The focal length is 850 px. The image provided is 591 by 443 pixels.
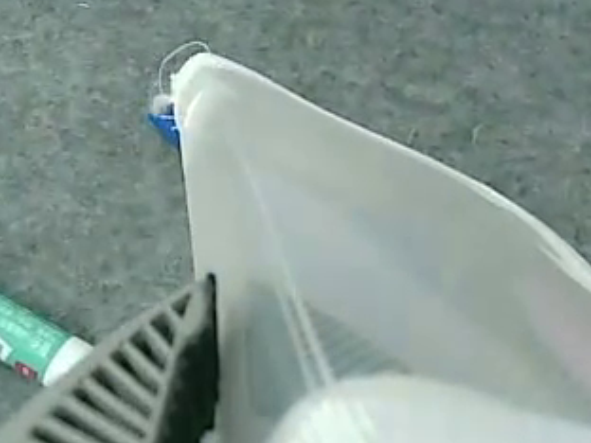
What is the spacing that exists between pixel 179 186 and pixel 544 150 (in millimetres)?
168

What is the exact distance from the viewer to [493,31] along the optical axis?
1.381ft

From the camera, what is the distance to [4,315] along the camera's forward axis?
317mm

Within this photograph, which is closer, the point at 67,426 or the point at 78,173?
the point at 67,426

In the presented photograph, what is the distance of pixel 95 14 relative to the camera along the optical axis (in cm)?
39.5

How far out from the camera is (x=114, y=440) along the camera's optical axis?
10.2cm

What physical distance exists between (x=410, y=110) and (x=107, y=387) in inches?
11.72

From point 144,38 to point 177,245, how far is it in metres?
0.105

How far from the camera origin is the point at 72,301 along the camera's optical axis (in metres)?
0.334

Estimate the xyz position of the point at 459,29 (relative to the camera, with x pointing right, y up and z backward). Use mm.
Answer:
(81, 95, -419)

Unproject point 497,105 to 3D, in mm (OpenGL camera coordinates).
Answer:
(95, 55, -401)

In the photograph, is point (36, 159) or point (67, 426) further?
point (36, 159)

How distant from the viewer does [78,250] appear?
0.344 m

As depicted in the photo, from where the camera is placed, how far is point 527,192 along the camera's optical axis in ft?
1.253

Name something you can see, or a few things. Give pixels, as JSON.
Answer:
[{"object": "pouch", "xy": [432, 300]}]

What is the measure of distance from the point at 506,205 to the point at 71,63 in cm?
20.2

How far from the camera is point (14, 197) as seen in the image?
1.149 ft
